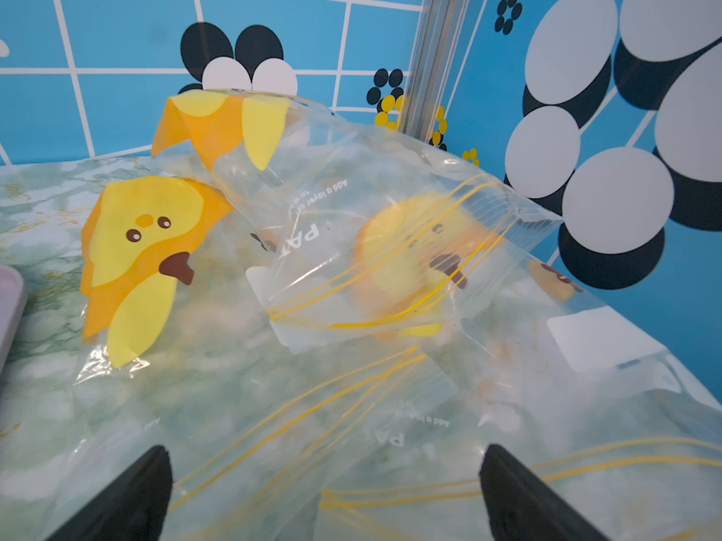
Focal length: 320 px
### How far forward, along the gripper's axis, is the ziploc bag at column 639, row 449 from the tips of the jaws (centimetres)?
6.2 centimetres

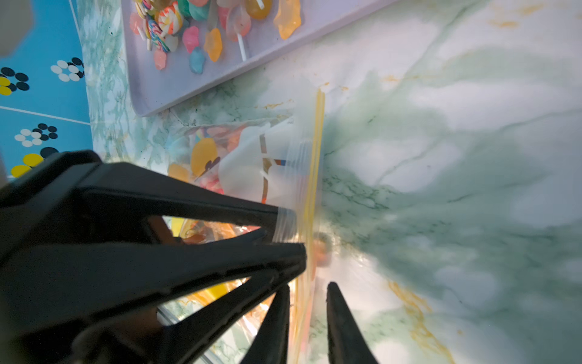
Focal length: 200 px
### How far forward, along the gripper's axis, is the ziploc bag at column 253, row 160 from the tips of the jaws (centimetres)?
5.2 centimetres

